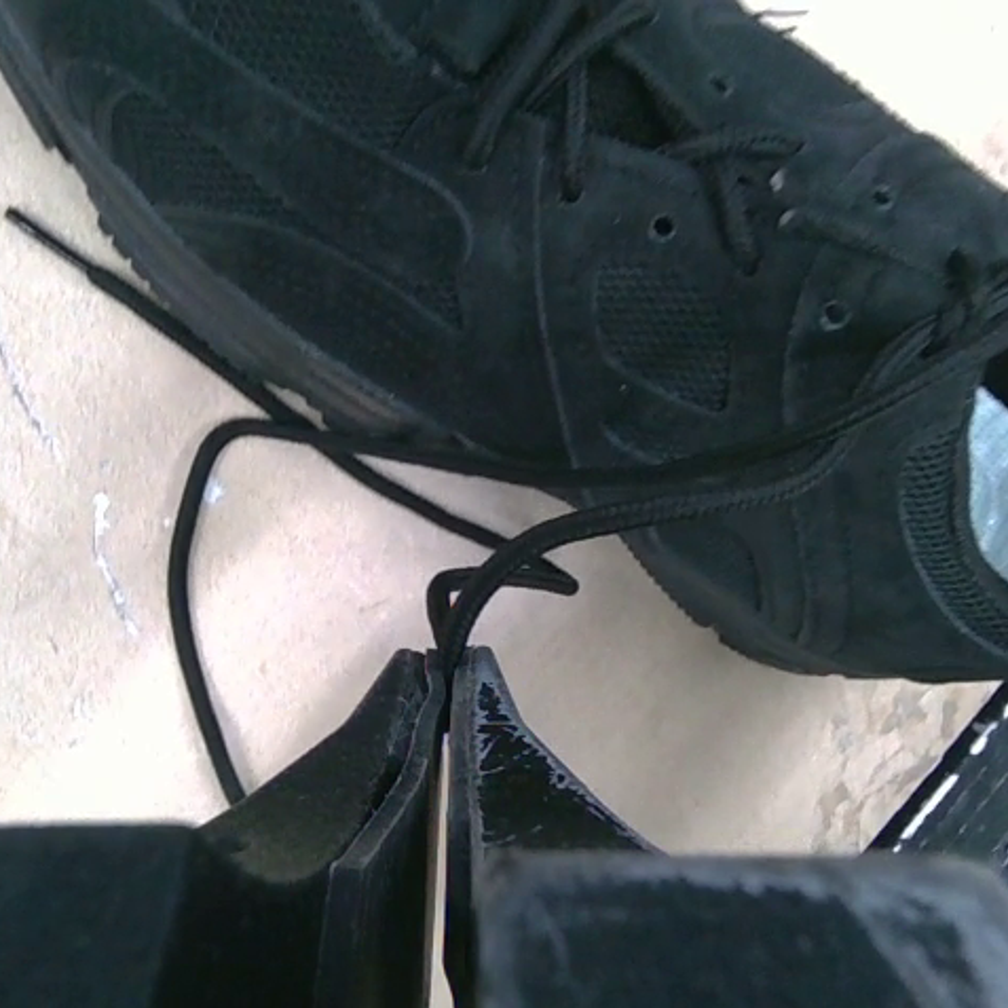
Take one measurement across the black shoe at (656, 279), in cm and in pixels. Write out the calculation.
Real size: about 8.8 cm
Edge pixels: (507, 478), (820, 64)
Size in pixels = sqrt((820 - 507)^2 + (478 - 64)^2) = 519 px
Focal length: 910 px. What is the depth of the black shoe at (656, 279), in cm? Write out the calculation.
Depth = focal length * real size / size in pixels = 910 * 8.8 / 519 = 15.4 cm
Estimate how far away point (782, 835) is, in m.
0.280
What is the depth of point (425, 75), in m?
0.130
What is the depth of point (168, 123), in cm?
13.7
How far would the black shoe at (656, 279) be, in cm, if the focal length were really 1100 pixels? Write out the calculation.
Depth = focal length * real size / size in pixels = 1100 * 8.8 / 519 = 18.7 cm
